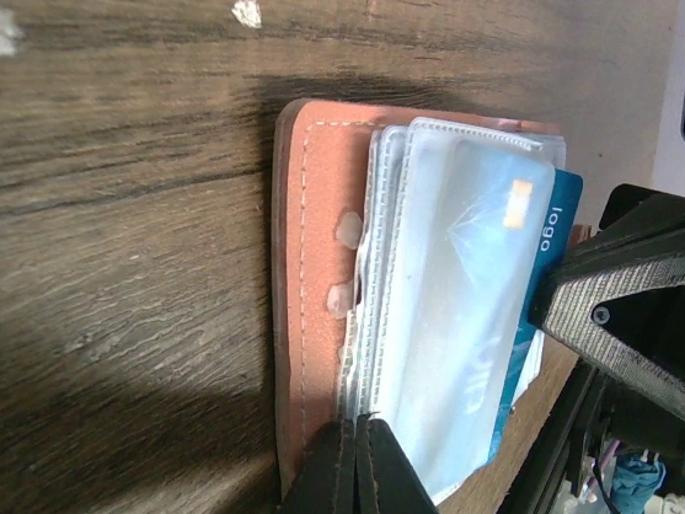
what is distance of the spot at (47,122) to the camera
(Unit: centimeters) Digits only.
5.0
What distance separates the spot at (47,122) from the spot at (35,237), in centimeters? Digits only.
1.2
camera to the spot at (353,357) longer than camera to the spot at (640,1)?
No
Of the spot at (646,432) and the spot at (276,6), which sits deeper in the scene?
spot at (646,432)
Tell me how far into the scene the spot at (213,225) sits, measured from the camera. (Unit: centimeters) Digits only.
6.8
